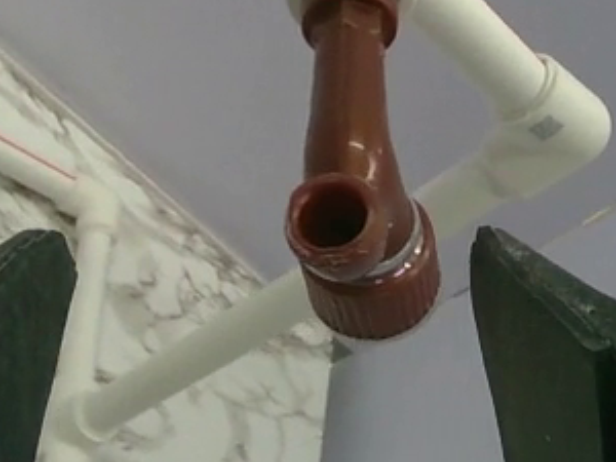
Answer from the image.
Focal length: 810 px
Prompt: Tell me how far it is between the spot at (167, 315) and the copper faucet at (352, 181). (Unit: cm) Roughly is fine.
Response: 51

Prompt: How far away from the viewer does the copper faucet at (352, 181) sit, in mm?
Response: 177

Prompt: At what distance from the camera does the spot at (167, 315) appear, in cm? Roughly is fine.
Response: 67

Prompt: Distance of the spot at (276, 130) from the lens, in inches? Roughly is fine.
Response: 27

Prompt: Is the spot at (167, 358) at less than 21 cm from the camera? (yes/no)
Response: no

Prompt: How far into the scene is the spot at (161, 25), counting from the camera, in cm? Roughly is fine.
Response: 65

